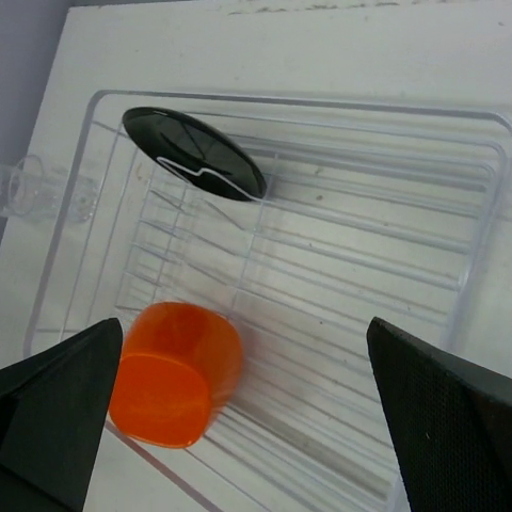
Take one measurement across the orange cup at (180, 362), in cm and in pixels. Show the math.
Real size ≈ 11.7 cm
Opposite edges: (160, 445), (195, 305)
Size in the image = √((195 − 160)² + (445 − 305)²) = 144 px
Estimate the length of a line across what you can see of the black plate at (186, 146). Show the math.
Real size ≈ 14.4 cm
Opposite edges: (125, 113), (265, 190)
Size in the image = √((265 − 125)² + (190 − 113)²) = 160 px
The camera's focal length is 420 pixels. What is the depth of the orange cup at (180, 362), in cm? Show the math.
Depth = focal length × real size ÷ size in the image = 420 × 11.7 ÷ 144 = 34.1 cm
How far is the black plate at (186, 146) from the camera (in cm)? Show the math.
Depth = focal length × real size ÷ size in the image = 420 × 14.4 ÷ 160 = 37.8 cm
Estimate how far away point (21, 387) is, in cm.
8.5
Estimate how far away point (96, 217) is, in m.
0.599
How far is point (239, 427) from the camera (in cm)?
43.2
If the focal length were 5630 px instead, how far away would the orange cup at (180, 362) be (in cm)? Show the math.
Depth = focal length × real size ÷ size in the image = 5630 × 11.7 ÷ 144 = 457.4 cm
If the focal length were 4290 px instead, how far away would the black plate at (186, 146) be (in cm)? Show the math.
Depth = focal length × real size ÷ size in the image = 4290 × 14.4 ÷ 160 = 386.1 cm
